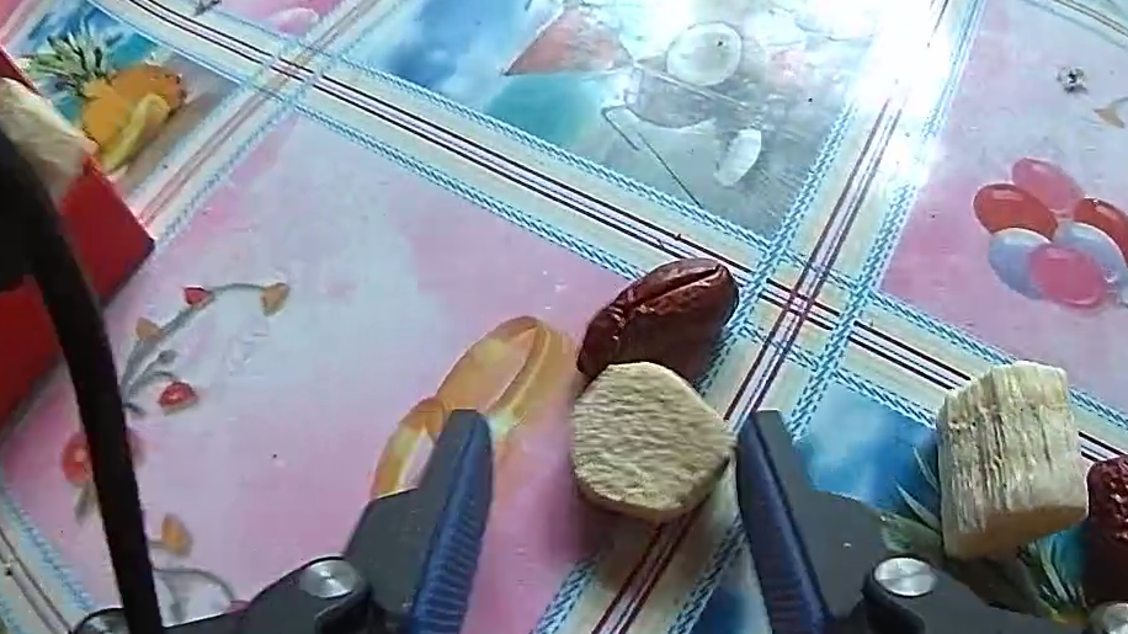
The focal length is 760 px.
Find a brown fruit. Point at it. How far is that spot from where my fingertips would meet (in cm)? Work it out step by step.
Where the fingertips would meet: pixel (607, 453), depth ≈ 12.9 cm
Brown fruit: pixel (666, 321), depth ≈ 13.4 cm
Forward = object depth − fingertip depth = 13.4 − 12.9 = 0.5 cm
Right of the fingertips ≈ 1.1 cm
Down from the fingertips ≈ -2.3 cm
Total distance = √(forward² + right² + down²) = √(0.5² + 1.1² + (-2.3)²) = 2.6 cm
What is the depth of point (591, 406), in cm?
12.7
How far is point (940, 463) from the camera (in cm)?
12.0
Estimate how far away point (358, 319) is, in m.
0.154
